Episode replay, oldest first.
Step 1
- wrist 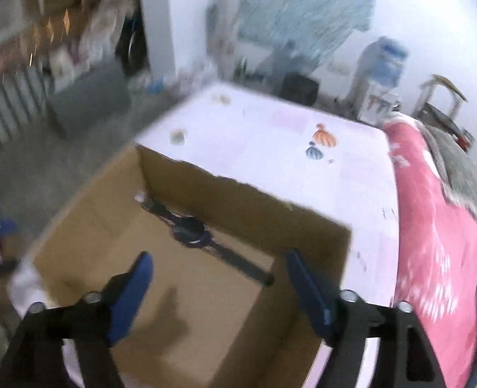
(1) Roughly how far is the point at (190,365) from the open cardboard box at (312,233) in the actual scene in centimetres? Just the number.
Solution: 21.8
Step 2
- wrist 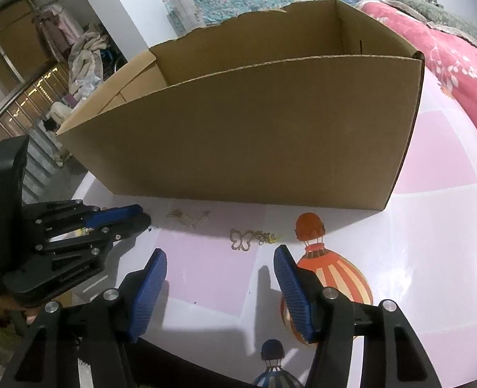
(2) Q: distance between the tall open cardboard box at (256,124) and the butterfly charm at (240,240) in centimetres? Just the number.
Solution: 8.9
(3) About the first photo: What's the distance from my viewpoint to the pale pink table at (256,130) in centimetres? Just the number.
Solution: 49.4
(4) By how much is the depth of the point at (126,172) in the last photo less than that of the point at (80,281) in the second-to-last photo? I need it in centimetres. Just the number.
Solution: 6.4
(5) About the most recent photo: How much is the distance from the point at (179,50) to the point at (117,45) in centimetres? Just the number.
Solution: 165.4
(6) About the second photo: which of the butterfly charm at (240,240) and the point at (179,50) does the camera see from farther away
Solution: point at (179,50)
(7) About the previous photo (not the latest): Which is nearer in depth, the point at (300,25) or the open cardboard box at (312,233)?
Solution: open cardboard box at (312,233)
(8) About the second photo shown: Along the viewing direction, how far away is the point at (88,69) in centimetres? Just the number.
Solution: 128.2
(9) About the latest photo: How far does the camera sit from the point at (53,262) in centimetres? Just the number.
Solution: 10.3
